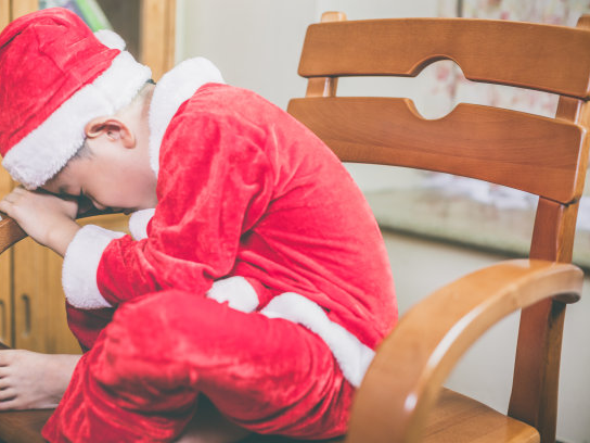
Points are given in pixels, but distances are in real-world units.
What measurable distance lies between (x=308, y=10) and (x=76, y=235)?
832 millimetres

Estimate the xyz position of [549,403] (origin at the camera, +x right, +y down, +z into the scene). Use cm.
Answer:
(29, 21, 73)

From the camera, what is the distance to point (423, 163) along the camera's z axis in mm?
841

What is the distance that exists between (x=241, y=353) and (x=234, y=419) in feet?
0.33

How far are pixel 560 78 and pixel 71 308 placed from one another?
0.63 metres

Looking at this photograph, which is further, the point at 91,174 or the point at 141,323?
the point at 91,174

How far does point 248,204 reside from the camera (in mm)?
655

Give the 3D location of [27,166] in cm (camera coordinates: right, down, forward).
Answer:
(-30, -6, 72)

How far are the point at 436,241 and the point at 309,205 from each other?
0.72 m

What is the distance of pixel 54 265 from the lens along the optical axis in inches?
55.0

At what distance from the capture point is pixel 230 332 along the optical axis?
521mm

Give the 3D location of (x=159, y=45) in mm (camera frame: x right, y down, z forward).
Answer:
(-314, -409, 1476)

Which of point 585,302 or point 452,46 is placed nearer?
point 452,46

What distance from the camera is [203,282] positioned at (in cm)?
62

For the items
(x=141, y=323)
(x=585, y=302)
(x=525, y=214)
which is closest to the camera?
(x=141, y=323)

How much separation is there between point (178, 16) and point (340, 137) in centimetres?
91

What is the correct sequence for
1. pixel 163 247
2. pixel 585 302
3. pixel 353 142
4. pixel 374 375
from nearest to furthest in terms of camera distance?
pixel 374 375 → pixel 163 247 → pixel 353 142 → pixel 585 302

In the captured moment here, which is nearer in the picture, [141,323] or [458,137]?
[141,323]

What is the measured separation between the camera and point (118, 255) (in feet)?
2.21

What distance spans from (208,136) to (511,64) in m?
0.38

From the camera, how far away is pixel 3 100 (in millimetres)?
692

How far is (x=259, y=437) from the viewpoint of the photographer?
64cm

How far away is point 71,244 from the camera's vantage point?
71cm
